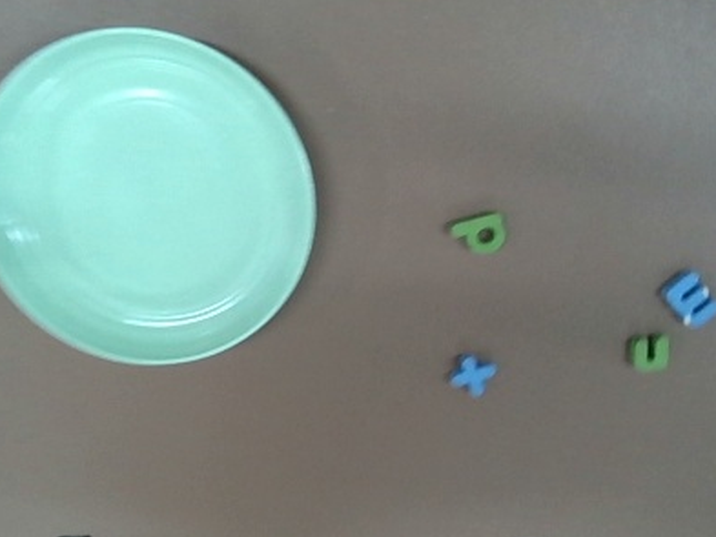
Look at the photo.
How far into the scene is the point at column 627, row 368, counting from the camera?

495 millimetres

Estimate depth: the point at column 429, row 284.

467 millimetres

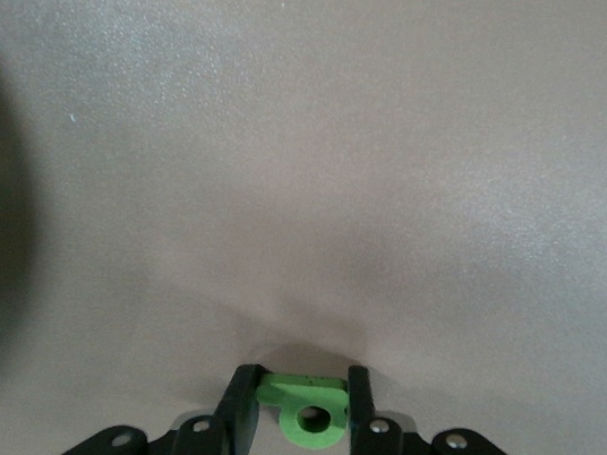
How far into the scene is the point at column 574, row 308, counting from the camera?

148 millimetres

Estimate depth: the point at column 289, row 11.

137 millimetres

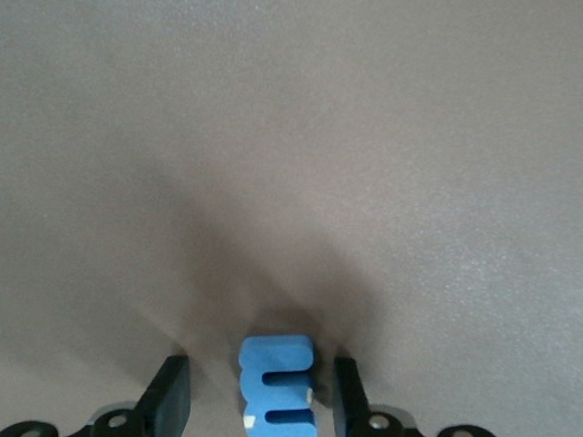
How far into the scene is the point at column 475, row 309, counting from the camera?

149 millimetres

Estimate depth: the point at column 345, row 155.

140 millimetres

